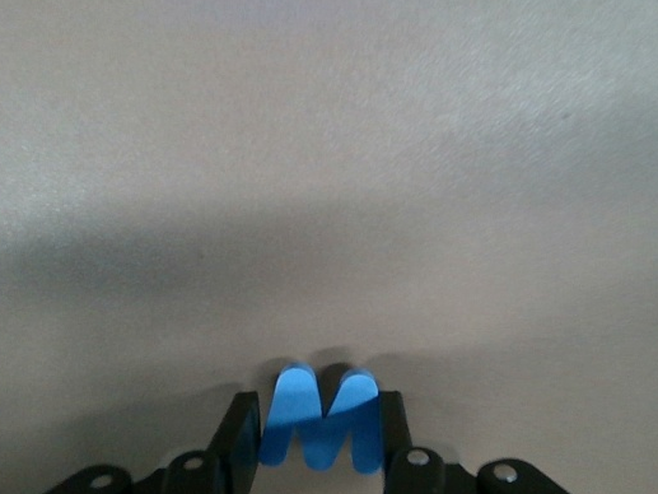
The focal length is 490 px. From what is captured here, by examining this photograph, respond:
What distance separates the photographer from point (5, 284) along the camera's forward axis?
17.1 centimetres

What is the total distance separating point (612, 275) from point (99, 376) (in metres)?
0.181

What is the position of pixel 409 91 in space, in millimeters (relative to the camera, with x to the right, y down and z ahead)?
(26, -51, 158)

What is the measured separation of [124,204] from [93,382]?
64 mm

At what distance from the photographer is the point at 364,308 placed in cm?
16.9

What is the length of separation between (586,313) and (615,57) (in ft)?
0.282

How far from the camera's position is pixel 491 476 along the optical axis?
0.106 meters

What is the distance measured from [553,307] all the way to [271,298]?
0.317 ft

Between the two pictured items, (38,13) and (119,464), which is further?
(119,464)

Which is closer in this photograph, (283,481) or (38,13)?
(38,13)

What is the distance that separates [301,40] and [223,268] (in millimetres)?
79

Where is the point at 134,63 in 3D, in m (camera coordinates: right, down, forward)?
(-0.063, -0.059, 0.159)

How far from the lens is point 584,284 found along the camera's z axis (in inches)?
6.51

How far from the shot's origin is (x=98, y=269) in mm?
169

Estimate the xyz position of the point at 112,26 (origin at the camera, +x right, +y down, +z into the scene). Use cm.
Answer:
(-6.9, -7.1, 15.8)

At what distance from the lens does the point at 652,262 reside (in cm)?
16.4

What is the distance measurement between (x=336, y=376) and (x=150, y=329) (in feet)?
0.216

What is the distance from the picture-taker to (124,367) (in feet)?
0.571

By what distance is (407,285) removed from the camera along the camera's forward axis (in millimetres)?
167

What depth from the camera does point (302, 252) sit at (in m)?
0.167
